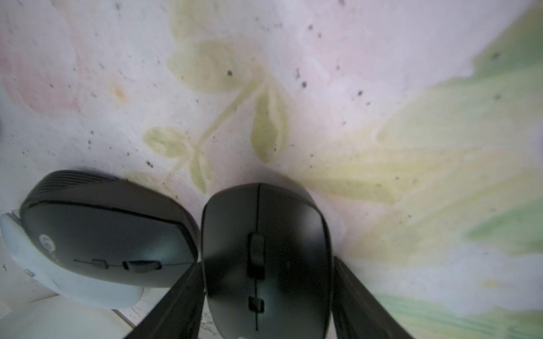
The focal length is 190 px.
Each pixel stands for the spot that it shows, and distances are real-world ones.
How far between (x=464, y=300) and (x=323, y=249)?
7.4 cm

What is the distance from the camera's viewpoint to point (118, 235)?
8.6 centimetres

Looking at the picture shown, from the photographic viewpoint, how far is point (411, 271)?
8.8 cm

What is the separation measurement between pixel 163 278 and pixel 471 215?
5.46 inches

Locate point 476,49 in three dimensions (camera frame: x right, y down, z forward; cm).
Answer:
(5.4, -3.0, 5.2)

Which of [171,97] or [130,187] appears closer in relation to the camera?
[171,97]

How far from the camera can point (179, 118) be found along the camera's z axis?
0.081 metres

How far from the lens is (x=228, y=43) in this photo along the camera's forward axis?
0.064 metres

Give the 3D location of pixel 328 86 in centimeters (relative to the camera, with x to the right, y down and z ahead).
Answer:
(1.9, -2.6, 6.3)

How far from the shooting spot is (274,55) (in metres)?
0.062

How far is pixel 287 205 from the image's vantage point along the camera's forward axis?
2.82 inches

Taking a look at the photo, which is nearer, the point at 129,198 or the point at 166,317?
the point at 166,317

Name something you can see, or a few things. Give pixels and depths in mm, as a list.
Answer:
- black mouse [263,230]: 74 mm

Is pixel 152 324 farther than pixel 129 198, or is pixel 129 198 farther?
pixel 129 198

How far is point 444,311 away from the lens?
9.4cm

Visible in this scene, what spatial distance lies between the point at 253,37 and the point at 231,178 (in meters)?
0.053

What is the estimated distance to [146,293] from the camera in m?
0.161
